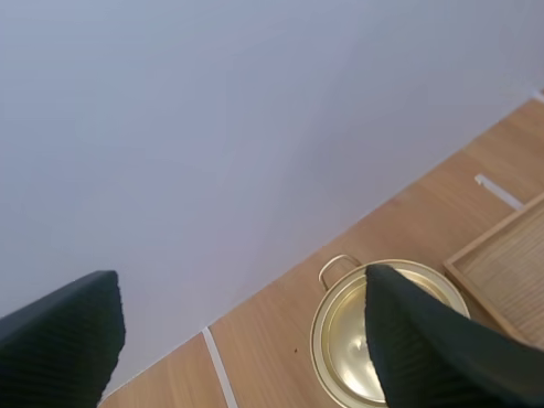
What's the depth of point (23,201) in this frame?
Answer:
Depth: 0.419 m.
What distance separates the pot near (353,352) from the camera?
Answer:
The camera is 0.448 m from the pot near (353,352).
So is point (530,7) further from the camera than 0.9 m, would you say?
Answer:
No
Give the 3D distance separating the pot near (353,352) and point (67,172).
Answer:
Around 0.338 m, point to point.
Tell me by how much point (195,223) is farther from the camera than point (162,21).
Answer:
Close to 0.146 m.
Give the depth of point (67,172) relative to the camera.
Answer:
That's 0.419 m.
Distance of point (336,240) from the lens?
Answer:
It's roughly 0.632 m from the lens.
